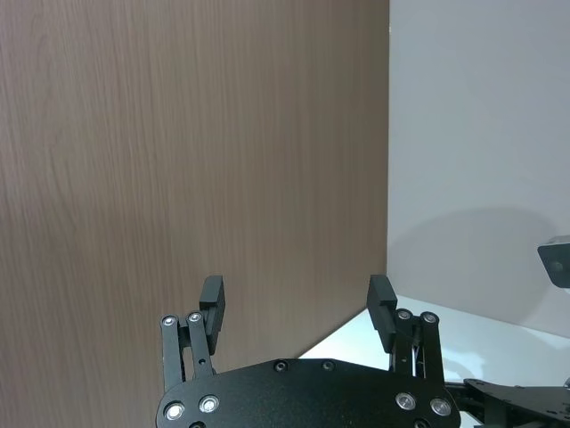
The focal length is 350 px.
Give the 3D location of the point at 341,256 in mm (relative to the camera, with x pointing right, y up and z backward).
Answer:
(113, -80, -693)

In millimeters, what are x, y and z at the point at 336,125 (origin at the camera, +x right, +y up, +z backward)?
(93, 161, -626)

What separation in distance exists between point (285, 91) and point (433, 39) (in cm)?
37.3

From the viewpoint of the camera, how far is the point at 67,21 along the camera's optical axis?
301 mm

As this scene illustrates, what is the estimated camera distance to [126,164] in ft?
1.16

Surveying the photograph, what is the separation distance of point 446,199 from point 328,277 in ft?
0.99

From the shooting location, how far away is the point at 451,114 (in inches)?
27.17

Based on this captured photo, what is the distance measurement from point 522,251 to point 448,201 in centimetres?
16.1

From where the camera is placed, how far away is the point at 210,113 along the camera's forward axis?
1.390 ft

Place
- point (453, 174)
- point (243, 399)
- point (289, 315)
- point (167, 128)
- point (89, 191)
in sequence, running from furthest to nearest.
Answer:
1. point (453, 174)
2. point (289, 315)
3. point (167, 128)
4. point (89, 191)
5. point (243, 399)

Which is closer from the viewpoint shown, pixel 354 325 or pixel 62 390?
pixel 62 390

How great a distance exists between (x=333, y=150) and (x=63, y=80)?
42.9cm

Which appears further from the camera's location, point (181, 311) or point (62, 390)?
point (181, 311)

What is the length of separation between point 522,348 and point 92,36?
0.78 m

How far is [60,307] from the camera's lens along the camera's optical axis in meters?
0.32

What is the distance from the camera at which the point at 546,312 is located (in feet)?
2.13

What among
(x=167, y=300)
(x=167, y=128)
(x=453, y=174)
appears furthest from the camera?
(x=453, y=174)

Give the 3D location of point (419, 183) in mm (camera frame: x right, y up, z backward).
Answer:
(292, 70, -758)

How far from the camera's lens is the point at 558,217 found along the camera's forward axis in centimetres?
61.1

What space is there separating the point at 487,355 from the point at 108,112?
67.4 centimetres

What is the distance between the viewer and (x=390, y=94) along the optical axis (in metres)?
0.76

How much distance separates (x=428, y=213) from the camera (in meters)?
0.76

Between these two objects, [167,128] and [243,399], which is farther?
[167,128]
